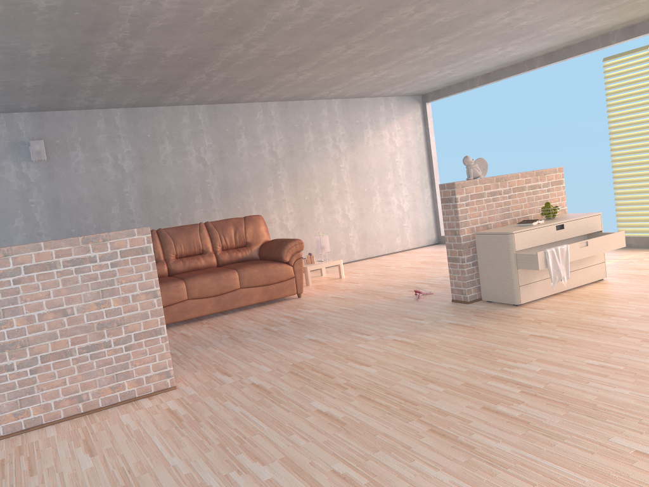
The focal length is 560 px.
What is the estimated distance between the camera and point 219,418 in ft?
9.92

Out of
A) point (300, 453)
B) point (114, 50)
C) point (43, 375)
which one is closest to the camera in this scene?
point (300, 453)

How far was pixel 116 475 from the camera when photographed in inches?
99.0

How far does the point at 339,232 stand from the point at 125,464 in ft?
20.0

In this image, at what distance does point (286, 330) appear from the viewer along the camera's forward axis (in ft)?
15.8

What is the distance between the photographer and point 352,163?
8575mm

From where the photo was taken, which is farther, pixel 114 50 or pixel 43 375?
pixel 114 50

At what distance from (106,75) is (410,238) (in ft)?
17.8

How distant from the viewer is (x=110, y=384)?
11.2 ft

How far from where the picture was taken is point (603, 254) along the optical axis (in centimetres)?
506

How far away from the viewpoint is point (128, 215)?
6971 millimetres

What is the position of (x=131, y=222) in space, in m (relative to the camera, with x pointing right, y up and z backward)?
(-2.40, 0.26, -6.99)

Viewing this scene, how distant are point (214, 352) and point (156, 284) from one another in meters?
1.06

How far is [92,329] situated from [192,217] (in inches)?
162

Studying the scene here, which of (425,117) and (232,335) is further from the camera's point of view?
(425,117)

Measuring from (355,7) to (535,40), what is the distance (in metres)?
2.96

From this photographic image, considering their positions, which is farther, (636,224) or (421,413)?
(636,224)

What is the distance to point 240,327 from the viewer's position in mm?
5156

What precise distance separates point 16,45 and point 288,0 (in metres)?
2.00

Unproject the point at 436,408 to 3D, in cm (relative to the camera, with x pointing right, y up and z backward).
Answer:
(55, -81, -277)

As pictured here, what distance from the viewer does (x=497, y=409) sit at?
2.67 meters

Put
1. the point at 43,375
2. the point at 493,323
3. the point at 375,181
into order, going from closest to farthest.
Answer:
1. the point at 43,375
2. the point at 493,323
3. the point at 375,181

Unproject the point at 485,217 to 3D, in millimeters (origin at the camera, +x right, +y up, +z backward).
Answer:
(1423, 232, -4959)
